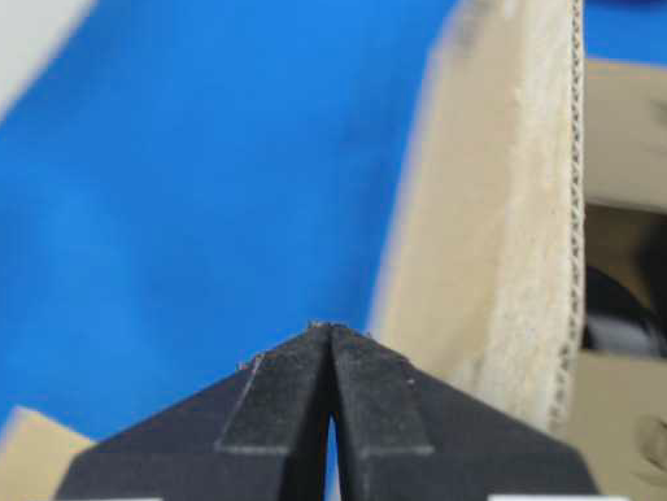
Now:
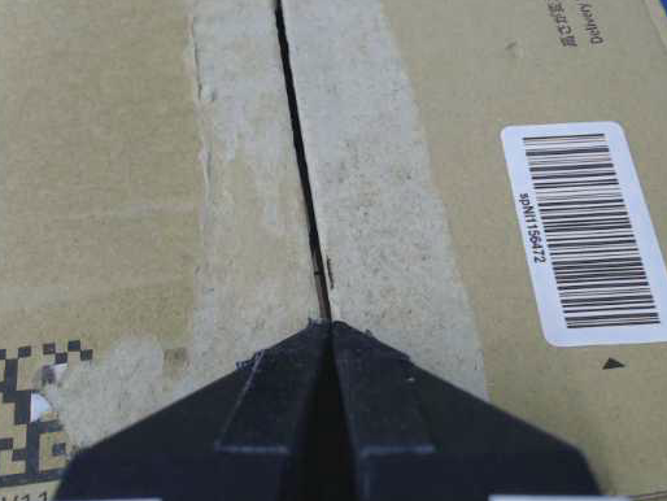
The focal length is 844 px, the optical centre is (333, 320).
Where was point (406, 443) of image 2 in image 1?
on the gripper
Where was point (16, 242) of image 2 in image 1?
hidden
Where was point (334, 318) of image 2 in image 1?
moved
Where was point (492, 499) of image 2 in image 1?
on the gripper
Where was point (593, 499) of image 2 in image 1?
on the gripper
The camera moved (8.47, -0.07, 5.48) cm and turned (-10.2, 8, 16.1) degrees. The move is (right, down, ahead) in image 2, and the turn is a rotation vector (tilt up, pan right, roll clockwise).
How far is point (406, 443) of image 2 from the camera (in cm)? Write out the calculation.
In image 1: it moves with the camera, so can't triangulate
Depth by eye ≈ 10.0 cm
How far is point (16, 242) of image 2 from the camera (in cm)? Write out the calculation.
In image 1: hidden, so can't triangulate
Depth by eye ≈ 16.9 cm
